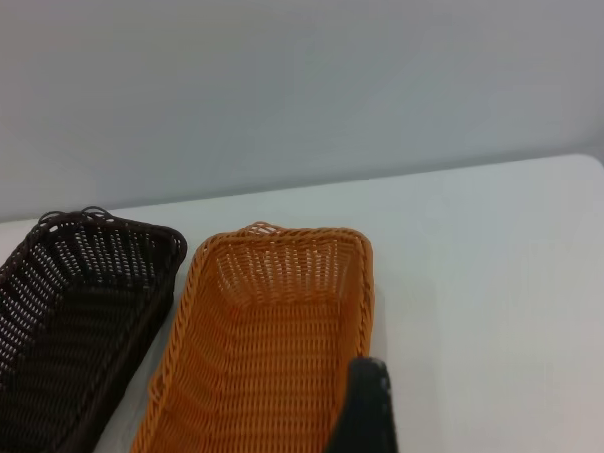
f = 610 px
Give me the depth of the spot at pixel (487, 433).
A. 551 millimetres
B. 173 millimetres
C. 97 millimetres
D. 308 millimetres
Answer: A. 551 millimetres
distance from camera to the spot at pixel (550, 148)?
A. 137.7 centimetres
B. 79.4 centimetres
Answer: B. 79.4 centimetres
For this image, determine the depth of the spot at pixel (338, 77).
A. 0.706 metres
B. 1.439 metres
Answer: A. 0.706 metres
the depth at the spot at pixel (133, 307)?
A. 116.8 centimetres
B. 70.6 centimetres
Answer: B. 70.6 centimetres
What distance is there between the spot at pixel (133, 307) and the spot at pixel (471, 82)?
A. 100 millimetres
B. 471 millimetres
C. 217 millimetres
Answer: B. 471 millimetres
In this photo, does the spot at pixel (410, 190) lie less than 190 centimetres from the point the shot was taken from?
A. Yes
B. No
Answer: A. Yes
